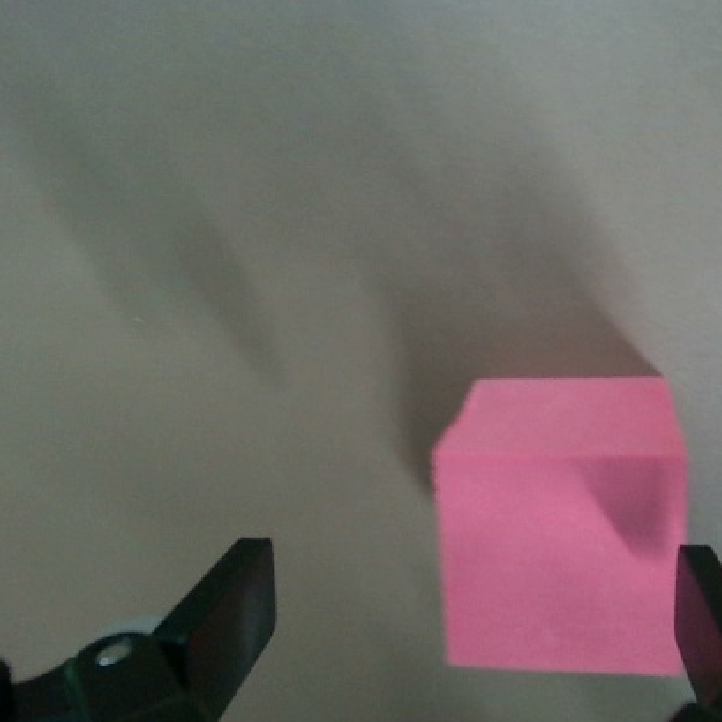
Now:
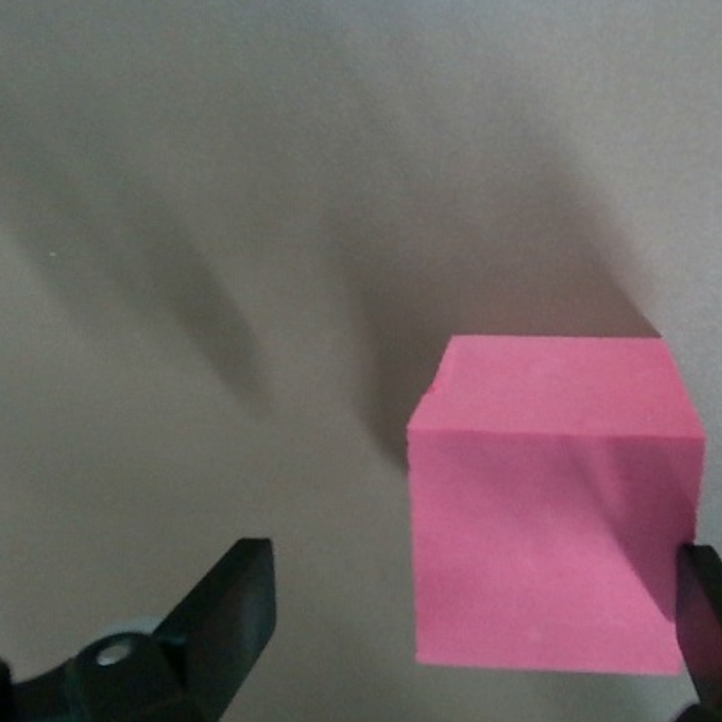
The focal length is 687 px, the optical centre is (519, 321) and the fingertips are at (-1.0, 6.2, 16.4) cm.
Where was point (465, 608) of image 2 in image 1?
[487, 613]
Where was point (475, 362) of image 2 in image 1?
[496, 400]
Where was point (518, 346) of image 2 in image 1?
[532, 384]
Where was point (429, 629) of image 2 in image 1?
[456, 633]
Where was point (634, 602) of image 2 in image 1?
[637, 608]
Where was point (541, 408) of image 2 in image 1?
[553, 437]
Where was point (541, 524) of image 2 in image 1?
[552, 538]
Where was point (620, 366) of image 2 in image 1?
[624, 401]
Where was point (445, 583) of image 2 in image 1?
[469, 591]
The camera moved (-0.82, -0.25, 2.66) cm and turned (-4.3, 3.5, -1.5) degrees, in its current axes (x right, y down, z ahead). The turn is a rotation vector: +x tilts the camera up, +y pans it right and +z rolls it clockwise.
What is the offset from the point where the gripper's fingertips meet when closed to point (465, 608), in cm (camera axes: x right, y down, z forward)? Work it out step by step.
Match in image 1: (487, 613)
Lens distortion: small
With the camera's turn undone = (487, 613) rotated by (4.3, -3.5, 1.5) degrees = (439, 554)
Shift in y = 554 - 608 = -54 px
Pixels from centre = 554 - 321 = 233 px
Depth = (focal length * move down - pixels from centre * move ahead) / shift = (687 * (-0.25) - 233 * 2.66) / (-54) = (-171.75 - 619.78) / (-54) = -791.53 / (-54) = 14.7 cm
Right of the camera = (x - centre x) * depth / focal length = (465 - 519) * 14.7 / 687 = -1.2 cm
Down from the camera = (y - centre y) * depth / focal length = (608 - 321) * 14.7 / 687 = 6.1 cm
Offset = (right, down, depth) - fingertips = (-1.2, 6.1, 14.7) - (-1.0, 6.2, 16.4) = (-0.2, -0.1, -1.7) cm
Would closing now pinch that exact spot? yes
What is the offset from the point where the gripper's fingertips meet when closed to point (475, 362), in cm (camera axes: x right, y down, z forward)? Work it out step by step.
Match in image 1: (496, 400)
Lens distortion: small
With the camera's turn undone = (496, 400) rotated by (4.3, -3.5, 1.5) degrees = (453, 347)
Shift in x = 453 - 475 = -22 px
Pixels from centre = 453 - 519 = -66 px
Depth = (focal length * move right - pixels from centre * move ahead) / shift = (687 * (-0.82) - (-66) * 2.66) / (-22) = (-563.34 - (-175.56)) / (-22) = -387.78 / (-22) = 17.6 cm
Right of the camera = (x - centre x) * depth / focal length = (475 - 519) * 17.6 / 687 = -1.1 cm
Down from the camera = (y - centre y) * depth / focal length = (362 - 321) * 17.6 / 687 = 1.1 cm
Offset = (right, down, depth) - fingertips = (-1.1, 1.1, 17.6) - (-1.0, 6.2, 16.4) = (-0.1, -5.1, 1.2) cm
Would closing now pinch that exact spot? no
